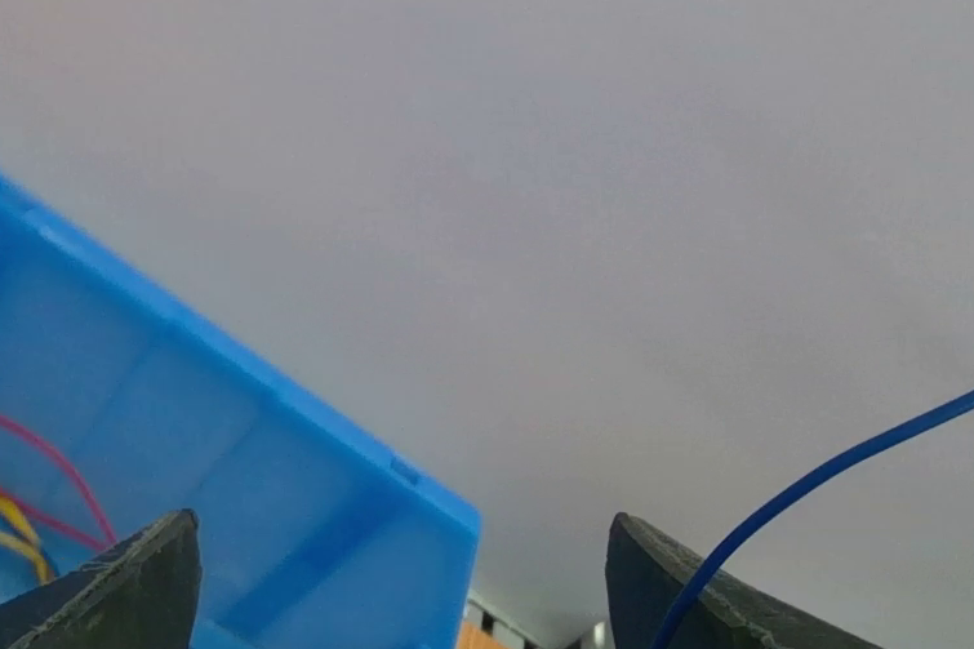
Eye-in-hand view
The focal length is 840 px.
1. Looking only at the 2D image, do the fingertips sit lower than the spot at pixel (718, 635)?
no
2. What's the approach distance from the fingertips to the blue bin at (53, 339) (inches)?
4.0
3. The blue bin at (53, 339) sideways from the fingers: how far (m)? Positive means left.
0.107
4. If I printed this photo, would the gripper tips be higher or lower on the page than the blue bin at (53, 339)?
lower
